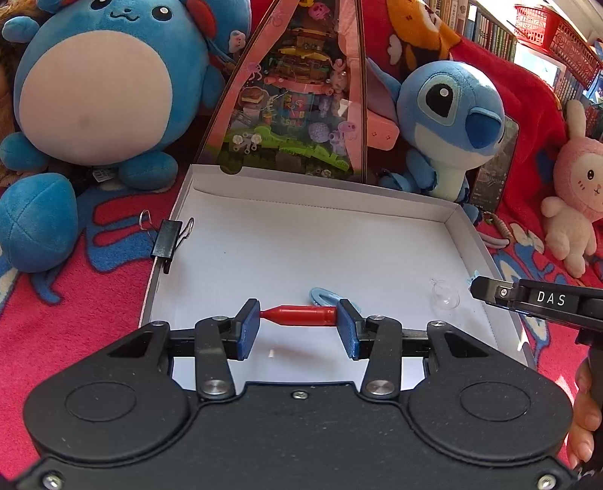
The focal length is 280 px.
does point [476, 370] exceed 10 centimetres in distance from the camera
no
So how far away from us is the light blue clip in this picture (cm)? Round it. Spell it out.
twenty centimetres
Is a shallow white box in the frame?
yes
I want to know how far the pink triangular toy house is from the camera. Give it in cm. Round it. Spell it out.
twenty-four centimetres
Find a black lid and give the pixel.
not in frame
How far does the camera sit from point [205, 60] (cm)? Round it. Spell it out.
twenty-one centimetres
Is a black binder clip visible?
yes
